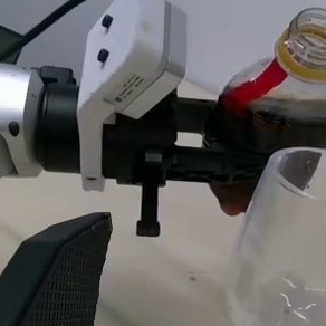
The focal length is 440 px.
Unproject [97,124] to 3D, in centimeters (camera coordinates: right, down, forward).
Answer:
(-2.8, -1.7, 19.9)

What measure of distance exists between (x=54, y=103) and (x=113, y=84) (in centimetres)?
5.8

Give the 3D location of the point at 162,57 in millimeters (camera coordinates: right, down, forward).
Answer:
(0, -40, 172)

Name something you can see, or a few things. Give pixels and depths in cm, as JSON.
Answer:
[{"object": "bottle", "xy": [291, 106], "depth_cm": 20.0}]

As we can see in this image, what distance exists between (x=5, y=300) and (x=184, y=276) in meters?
0.307

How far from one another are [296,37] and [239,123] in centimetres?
4.9

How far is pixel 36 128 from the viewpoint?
0.736ft

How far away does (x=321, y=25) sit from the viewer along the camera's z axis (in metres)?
0.185

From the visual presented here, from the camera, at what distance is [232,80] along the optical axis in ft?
0.712

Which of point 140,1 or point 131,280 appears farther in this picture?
point 131,280

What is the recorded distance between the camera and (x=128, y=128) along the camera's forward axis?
218 millimetres

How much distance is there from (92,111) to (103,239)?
10.3cm

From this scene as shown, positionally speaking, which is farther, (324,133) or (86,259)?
(324,133)

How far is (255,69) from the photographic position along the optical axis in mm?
206

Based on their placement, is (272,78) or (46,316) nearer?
(46,316)

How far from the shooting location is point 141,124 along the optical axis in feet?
0.718

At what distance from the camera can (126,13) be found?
18.1 cm

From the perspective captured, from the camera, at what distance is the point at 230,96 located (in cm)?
21.3
